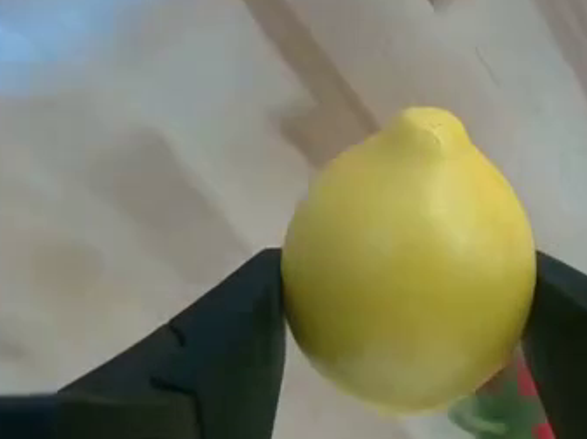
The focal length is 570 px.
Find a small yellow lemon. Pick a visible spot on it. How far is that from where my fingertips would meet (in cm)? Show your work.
Where the fingertips would meet: pixel (416, 277), depth ≈ 10.9 cm
Small yellow lemon: pixel (408, 248), depth ≈ 8.6 cm
Ahead = object depth − fingertip depth = 8.6 − 10.9 = -2.3 cm
Right of the fingertips ≈ -0.3 cm
Down from the fingertips ≈ -0.8 cm
Straight-line distance = √(ahead² + right² + down²) = √((-2.3)² + (-0.3)² + (-0.8)²) = 2.5 cm
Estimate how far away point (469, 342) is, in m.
0.09
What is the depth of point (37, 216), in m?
0.18
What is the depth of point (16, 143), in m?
0.18
